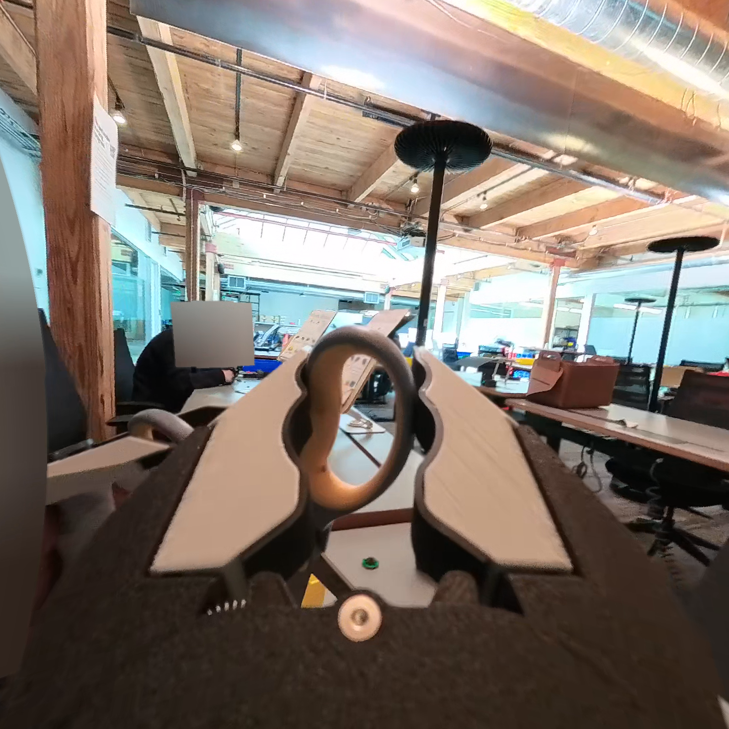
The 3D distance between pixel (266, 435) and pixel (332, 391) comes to 0.04 metres.
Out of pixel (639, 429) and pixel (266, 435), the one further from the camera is pixel (639, 429).
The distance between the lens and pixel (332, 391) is 0.12 metres.
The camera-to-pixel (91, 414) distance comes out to 1.58 metres.
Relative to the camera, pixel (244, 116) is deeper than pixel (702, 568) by 2.70 metres.
